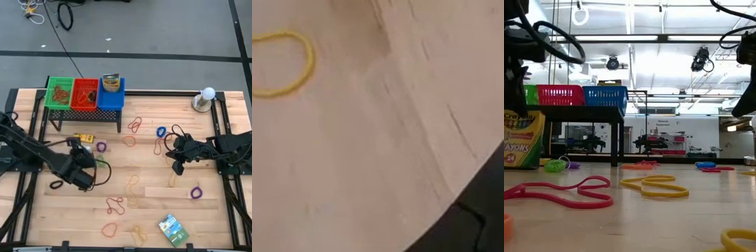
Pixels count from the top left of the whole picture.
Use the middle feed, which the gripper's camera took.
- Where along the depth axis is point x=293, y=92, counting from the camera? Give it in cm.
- 26 centimeters
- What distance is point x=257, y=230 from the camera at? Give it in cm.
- 24 centimeters
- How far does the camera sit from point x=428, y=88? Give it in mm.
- 230 millimeters
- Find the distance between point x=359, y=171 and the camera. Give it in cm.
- 23 centimeters
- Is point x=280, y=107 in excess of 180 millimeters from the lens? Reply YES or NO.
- YES
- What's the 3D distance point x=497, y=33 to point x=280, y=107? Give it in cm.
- 11 centimeters
